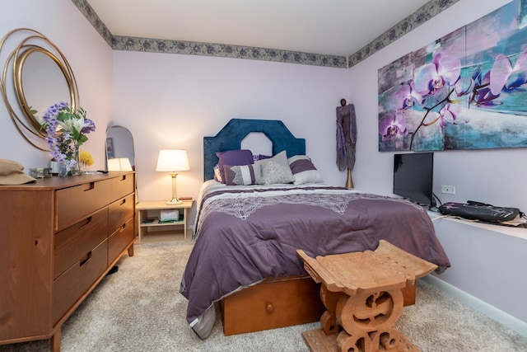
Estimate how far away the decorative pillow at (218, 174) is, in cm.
322.5
